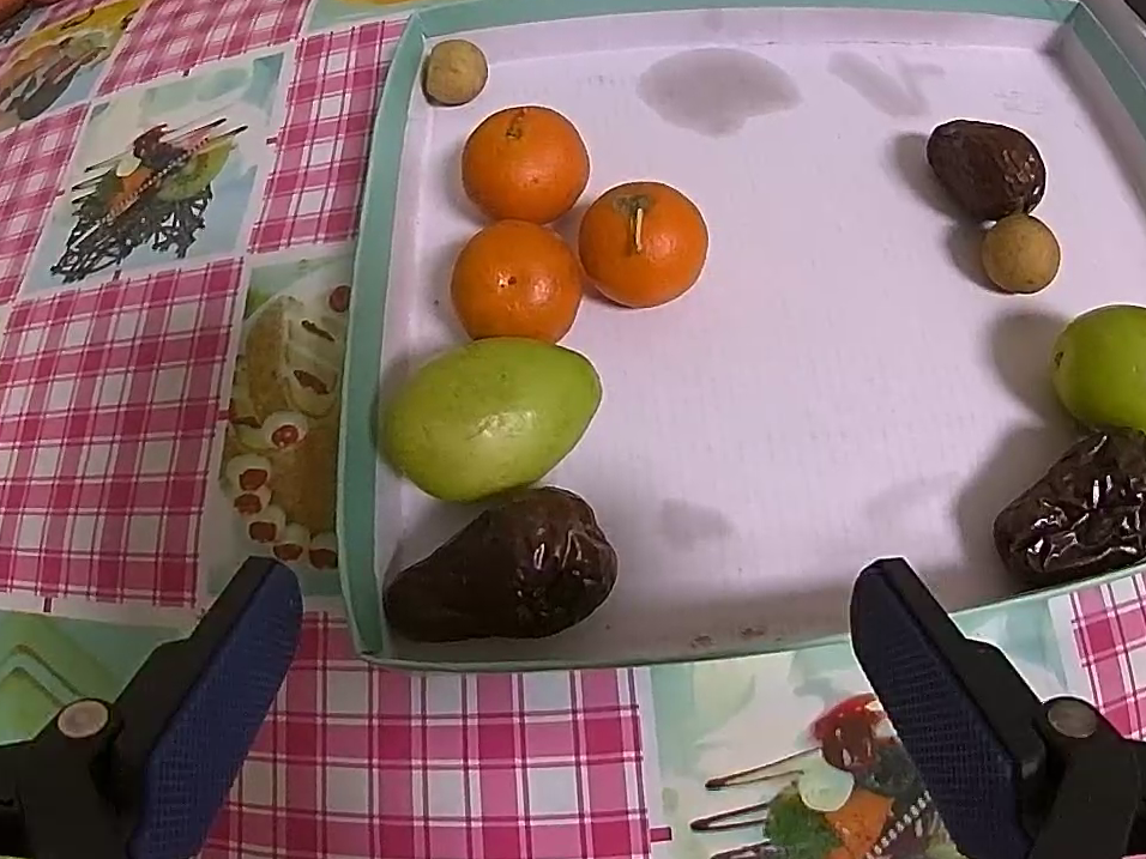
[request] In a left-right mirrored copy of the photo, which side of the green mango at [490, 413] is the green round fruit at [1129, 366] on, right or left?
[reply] Left
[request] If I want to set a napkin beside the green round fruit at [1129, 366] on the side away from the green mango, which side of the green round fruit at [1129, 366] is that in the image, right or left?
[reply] Right
